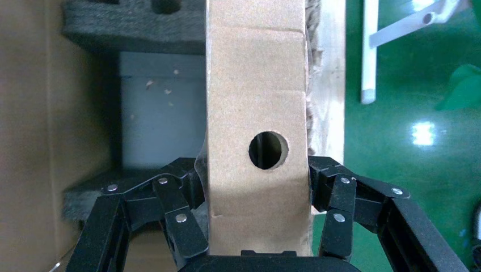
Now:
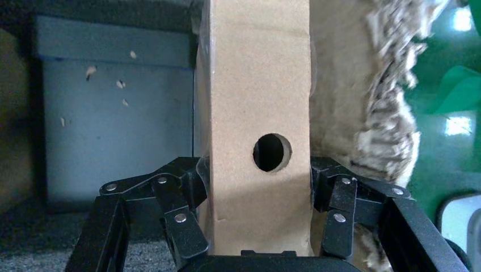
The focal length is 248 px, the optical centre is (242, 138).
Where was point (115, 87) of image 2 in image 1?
[164, 93]
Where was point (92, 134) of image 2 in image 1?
[150, 126]
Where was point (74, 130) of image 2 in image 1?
[138, 123]
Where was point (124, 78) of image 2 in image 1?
[170, 87]
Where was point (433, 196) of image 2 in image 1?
[469, 196]
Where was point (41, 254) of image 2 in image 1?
hidden
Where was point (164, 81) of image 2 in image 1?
[197, 89]
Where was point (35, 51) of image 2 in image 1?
[118, 73]
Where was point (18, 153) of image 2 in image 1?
[106, 137]
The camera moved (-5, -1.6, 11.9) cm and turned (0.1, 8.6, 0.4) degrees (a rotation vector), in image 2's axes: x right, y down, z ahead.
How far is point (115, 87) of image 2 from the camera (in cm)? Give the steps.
In image 1: (164, 93)
Lens distortion: small
Corrected for the turn = (164, 93) rotated by (-0.1, -8.6, -0.4) degrees = (120, 91)
Disparity in x = 120 - 115 = 5 px, too small to triangulate
Depth ~ 30.1 cm
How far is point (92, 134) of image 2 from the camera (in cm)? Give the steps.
In image 1: (150, 126)
Lens distortion: small
Corrected for the turn = (150, 126) rotated by (-0.1, -8.6, -0.4) degrees = (105, 126)
Disparity in x = 105 - 92 = 13 px
Pixels from centre = 105 - 242 = -137 px
Depth = (focal length * move right - pixels from centre * move ahead) / disparity = (248 * (-5) - (-137) * 11.9) / 13 = (-1240 - (-1630.3)) / 13 = 390.3 / 13 = 30.0 cm
